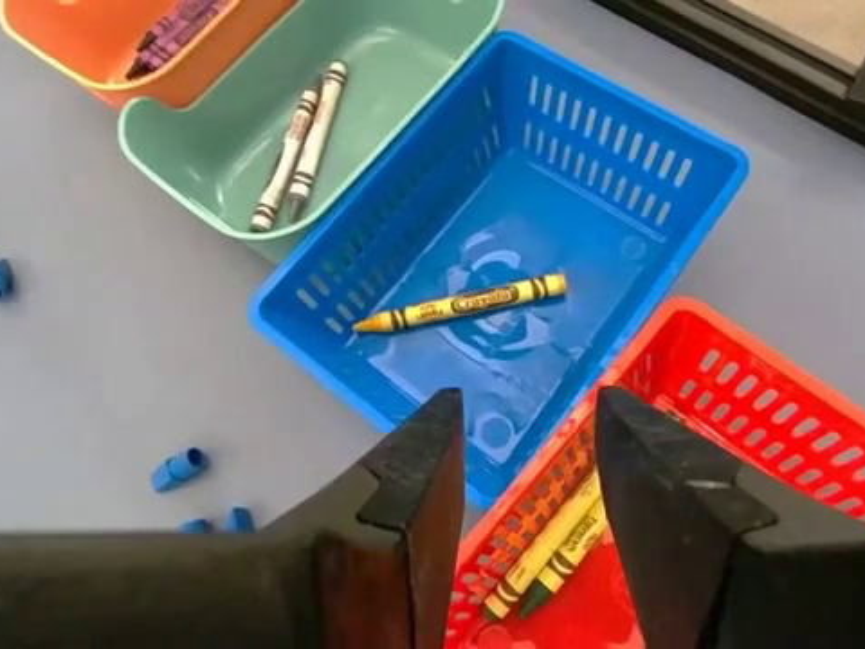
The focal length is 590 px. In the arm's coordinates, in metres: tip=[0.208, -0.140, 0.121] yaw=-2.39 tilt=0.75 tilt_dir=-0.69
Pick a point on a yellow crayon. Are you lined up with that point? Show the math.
Yellow crayon: at (523, 291)
Where the gripper would land if it went straight down: (537, 472)
Offset right in the image ≈ -0.004 m
Offset up in the image ≈ 0.081 m
Image right, in the arm's axes = (cos(yaw), sin(yaw)) = (cos(-2.39), sin(-2.39)) = (-0.731, -0.683)
Image up, in the arm's axes = (-sin(yaw), cos(yaw)) = (0.683, -0.731)
Move = offset right × image right + offset up × image up = -0.004 × (-0.731, -0.683) + 0.081 × (0.683, -0.731) = (0.058, -0.056) m
New position = tip + move = (0.208, -0.140) + (0.058, -0.056) = (0.266, -0.196) m
Length of the move = √(0.058² + (-0.056)²) = 0.081 m
Lined up (within 0.02 m)? 0.081 ≥ 0.02, so no
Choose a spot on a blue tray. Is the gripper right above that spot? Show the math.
Blue tray: at (543, 177)
Where the gripper would land if it went straight down: (537, 472)
Offset right in the image ≈ 0.006 m
Offset up in the image ≈ 0.140 m
Image right, in the arm's axes = (cos(yaw), sin(yaw)) = (cos(-2.39), sin(-2.39)) = (-0.731, -0.683)
Image up, in the arm's axes = (-sin(yaw), cos(yaw)) = (0.683, -0.731)
Move = offset right × image right + offset up × image up = 0.006 × (-0.731, -0.683) + 0.140 × (0.683, -0.731) = (0.091, -0.106) m
New position = tip + move = (0.208, -0.140) + (0.091, -0.106) = (0.299, -0.246) m
Length of the move = √(0.091² + (-0.106)²) = 0.140 m
Lined up (within 0.02 m)? 0.140 ≥ 0.02, so no
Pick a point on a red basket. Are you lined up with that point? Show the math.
Red basket: at (696, 366)
Where the gripper would land if it went straight down: (537, 472)
Offset right in the image ≈ 0.055 m
Offset up in the image ≈ 0.037 m
Image right, in the arm's axes = (cos(yaw), sin(yaw)) = (cos(-2.39), sin(-2.39)) = (-0.731, -0.683)
Image up, in the arm's axes = (-sin(yaw), cos(yaw)) = (0.683, -0.731)
Move = offset right × image right + offset up × image up = 0.055 × (-0.731, -0.683) + 0.037 × (0.683, -0.731) = (-0.015, -0.065) m
New position = tip + move = (0.208, -0.140) + (-0.015, -0.065) = (0.193, -0.205) m
Length of the move = √((-0.015)² + (-0.065)²) = 0.067 m
Lined up (within 0.02 m)? 0.067 ≥ 0.02, so no
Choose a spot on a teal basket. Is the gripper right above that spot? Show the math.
Teal basket: at (202, 150)
Where the gripper would land if it went straight down: (537, 472)
Offset right in the image ≈ -0.150 m
Offset up in the image ≈ 0.150 m
Image right, in the arm's axes = (cos(yaw), sin(yaw)) = (cos(-2.39), sin(-2.39)) = (-0.731, -0.683)
Image up, in the arm's axes = (-sin(yaw), cos(yaw)) = (0.683, -0.731)
Move = offset right × image right + offset up × image up = -0.150 × (-0.731, -0.683) + 0.150 × (0.683, -0.731) = (0.212, -0.007) m
New position = tip + move = (0.208, -0.140) + (0.212, -0.007) = (0.420, -0.147) m
Length of the move = √(0.212² + (-0.007)²) = 0.212 m
Lined up (within 0.02 m)? 0.212 ≥ 0.02, so no
